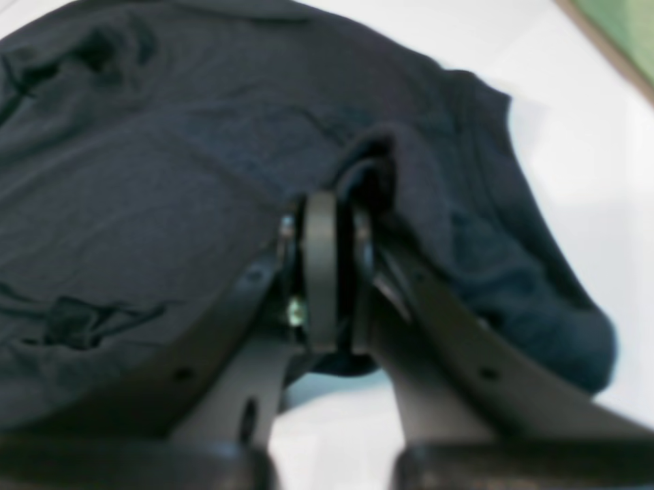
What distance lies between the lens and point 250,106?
0.239 meters

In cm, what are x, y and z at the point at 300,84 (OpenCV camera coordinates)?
(-1.6, -10.0, 23.3)

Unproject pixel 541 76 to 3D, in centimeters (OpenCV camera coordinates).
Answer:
(11.5, -9.0, 19.5)

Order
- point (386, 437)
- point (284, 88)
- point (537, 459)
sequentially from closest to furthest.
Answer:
point (537, 459)
point (386, 437)
point (284, 88)

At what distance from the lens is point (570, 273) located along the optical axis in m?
0.160

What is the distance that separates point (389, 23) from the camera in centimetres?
23.5

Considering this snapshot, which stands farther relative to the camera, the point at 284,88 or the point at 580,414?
the point at 284,88

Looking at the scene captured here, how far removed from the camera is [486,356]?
61 mm

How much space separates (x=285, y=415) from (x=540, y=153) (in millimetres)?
180

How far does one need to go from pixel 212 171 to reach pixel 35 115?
17.1 cm

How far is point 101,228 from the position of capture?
0.250 meters

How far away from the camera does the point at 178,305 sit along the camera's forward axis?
0.702ft

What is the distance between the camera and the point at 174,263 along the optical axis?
228 millimetres

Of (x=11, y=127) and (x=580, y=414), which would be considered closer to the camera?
(x=580, y=414)

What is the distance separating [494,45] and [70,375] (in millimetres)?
298

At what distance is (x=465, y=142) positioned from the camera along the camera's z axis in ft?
0.622

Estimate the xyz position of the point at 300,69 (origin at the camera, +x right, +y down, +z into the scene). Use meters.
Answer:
(-0.016, -0.111, 0.236)

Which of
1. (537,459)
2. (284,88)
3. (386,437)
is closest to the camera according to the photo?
(537,459)

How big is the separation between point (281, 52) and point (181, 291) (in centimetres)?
16.4

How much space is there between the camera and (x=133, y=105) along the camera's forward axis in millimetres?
266

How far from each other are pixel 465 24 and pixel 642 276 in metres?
0.167

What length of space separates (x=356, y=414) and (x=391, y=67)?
7.51 inches

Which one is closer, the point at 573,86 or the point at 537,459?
the point at 537,459
